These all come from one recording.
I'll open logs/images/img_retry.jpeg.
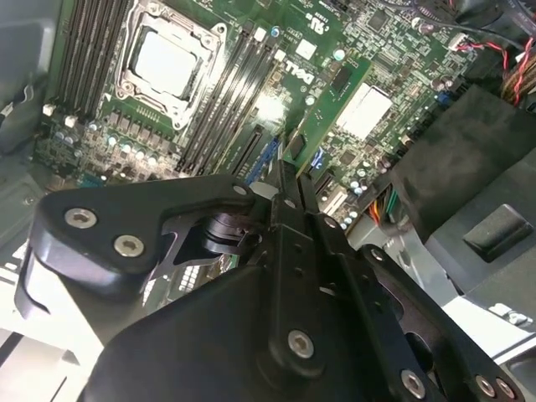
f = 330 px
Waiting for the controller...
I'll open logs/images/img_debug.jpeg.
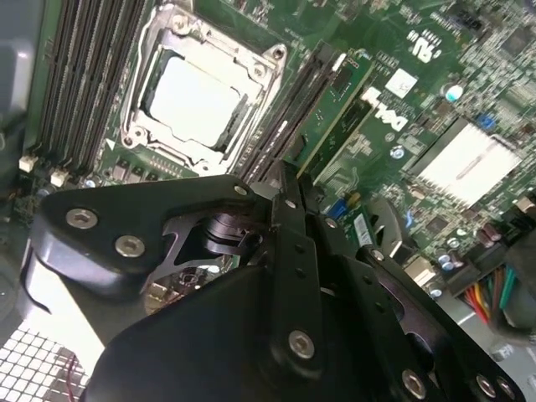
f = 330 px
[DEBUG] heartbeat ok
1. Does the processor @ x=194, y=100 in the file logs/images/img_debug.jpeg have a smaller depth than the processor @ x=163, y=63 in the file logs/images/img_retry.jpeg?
yes
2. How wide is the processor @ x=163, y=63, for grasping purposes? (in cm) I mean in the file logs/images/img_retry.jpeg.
4.5 cm
